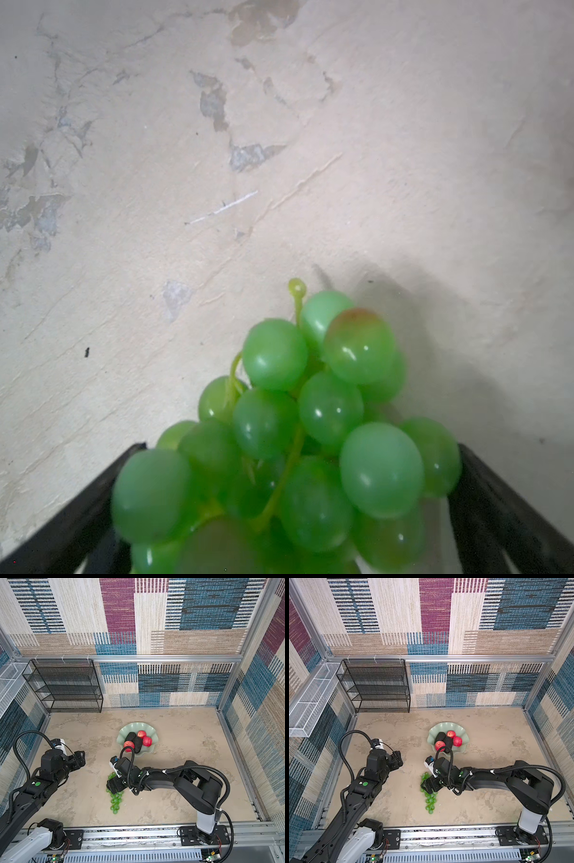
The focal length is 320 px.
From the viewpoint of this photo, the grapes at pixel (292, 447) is 8.2 cm away.
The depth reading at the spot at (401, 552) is 7.4 cm.
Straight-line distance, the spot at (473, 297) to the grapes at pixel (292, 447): 7.5 cm.
